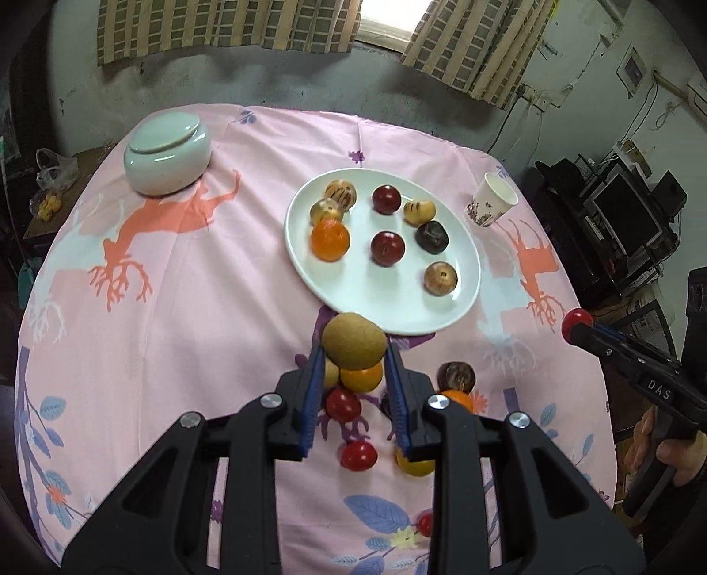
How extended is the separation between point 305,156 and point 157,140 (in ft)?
0.774

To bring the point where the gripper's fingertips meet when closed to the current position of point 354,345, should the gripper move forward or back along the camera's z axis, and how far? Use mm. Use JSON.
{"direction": "back", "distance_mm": 18}

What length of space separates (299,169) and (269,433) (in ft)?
1.281

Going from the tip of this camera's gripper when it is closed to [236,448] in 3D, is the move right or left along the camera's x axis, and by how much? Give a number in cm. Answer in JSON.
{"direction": "left", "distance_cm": 2.9}

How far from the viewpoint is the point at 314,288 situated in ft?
0.844

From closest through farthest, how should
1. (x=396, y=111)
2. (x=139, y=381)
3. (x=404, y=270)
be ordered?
(x=139, y=381) < (x=404, y=270) < (x=396, y=111)

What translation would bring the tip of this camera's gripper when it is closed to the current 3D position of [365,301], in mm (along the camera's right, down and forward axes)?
(13, -13, 169)

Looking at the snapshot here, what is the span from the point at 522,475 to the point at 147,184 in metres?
0.429

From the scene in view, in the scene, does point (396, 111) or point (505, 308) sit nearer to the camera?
point (505, 308)

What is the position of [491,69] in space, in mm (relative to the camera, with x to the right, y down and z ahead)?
(460, -707, 612)

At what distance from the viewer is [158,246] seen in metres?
0.263

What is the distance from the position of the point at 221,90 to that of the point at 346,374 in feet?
3.406

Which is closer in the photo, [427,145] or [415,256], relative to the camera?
[415,256]

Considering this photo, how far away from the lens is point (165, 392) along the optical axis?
0.193 metres

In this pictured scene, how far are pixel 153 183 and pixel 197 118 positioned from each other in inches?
4.45

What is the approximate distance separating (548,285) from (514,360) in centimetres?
18.9

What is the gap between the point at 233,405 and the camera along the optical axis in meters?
0.211

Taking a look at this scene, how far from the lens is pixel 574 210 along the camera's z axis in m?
0.936

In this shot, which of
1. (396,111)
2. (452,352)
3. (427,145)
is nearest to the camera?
(452,352)

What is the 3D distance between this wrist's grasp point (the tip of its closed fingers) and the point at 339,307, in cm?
12.5

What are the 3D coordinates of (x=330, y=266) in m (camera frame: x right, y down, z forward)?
(-0.027, -0.017, 0.310)

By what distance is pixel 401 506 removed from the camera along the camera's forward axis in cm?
19.5

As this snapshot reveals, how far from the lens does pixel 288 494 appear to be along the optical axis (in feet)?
0.596

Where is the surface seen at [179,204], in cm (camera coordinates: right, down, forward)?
(-23.6, -10.4, 30.2)

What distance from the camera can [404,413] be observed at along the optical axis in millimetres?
73

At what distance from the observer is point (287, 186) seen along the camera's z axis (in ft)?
1.207

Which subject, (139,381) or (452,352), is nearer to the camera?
(139,381)
